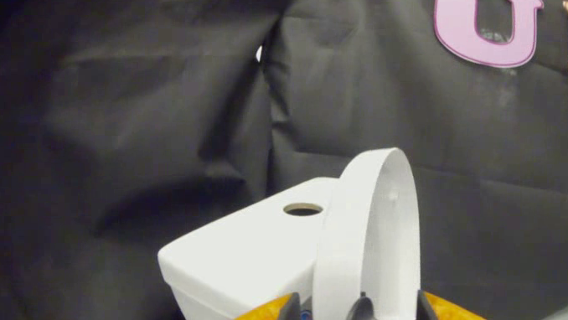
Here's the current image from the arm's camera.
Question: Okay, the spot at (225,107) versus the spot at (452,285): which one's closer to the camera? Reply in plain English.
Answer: Going with the spot at (225,107).

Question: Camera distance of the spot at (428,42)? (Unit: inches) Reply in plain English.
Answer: Its depth is about 20.3 inches.

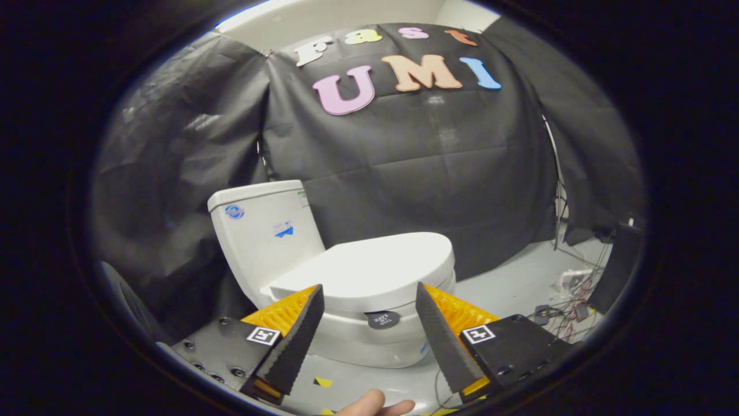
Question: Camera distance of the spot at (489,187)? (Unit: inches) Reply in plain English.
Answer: Its depth is about 27.8 inches.

